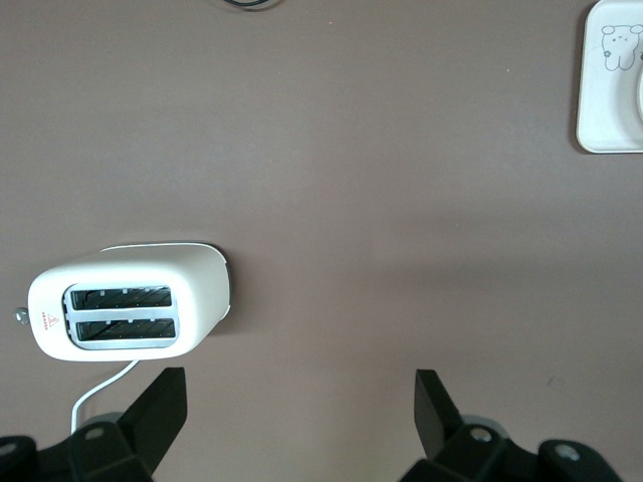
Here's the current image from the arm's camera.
Checking: how far is the toaster at (125, 300) from my camera right now?
About 52.0 centimeters from the camera.
how far between pixel (605, 214) and the toaster at (125, 300)
My estimate is 73.2 centimeters.
Length of the straight line joining pixel (360, 160) and pixel (172, 336)?
Best guess: 37.2 centimeters.
What's the distance to pixel (291, 213) from the camera position?
Approximately 62.3 centimeters.
Estimate the camera's range to pixel (172, 336).
It's 50.2 centimeters away.
distance camera pixel (605, 214)
About 61.4 centimeters from the camera.
At what distance from the camera does pixel (199, 248) appear?
Close to 60.7 centimeters.
What distance is pixel (384, 345) from the camera at?
About 65.4 centimeters from the camera.
